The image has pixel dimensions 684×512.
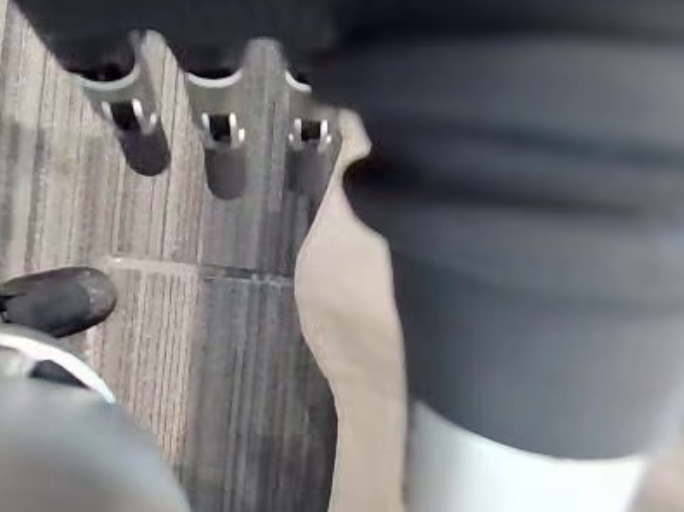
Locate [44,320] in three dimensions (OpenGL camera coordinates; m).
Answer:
(-0.274, -0.060, -0.458)

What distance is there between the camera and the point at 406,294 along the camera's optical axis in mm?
70

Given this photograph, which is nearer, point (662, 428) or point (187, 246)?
point (662, 428)

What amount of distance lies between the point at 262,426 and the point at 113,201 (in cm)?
30.8

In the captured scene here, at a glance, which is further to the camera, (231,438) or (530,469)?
(231,438)

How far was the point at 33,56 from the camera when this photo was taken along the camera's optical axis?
0.494 meters

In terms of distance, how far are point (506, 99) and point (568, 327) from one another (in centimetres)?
2.9

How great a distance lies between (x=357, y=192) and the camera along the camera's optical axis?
6.1cm

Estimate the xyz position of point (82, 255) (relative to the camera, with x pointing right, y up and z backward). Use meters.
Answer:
(-0.268, 0.001, -0.518)

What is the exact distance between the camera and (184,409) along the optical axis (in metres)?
0.568

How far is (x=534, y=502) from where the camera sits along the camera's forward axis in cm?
7.8

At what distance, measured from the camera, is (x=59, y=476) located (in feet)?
0.433

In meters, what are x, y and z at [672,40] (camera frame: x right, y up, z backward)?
(0.024, 0.016, -0.042)

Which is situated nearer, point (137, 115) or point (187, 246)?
point (137, 115)

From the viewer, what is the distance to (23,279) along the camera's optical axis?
47.9cm

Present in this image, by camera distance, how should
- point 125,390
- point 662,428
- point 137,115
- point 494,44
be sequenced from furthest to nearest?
point 125,390
point 137,115
point 662,428
point 494,44

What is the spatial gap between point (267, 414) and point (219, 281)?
17.0 cm

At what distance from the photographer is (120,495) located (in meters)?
0.136

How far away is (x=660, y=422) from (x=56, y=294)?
0.509 m

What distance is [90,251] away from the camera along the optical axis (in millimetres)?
521

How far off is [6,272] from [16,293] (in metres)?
0.044

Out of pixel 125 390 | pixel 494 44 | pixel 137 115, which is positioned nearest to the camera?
pixel 494 44

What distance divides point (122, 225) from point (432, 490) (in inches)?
20.47
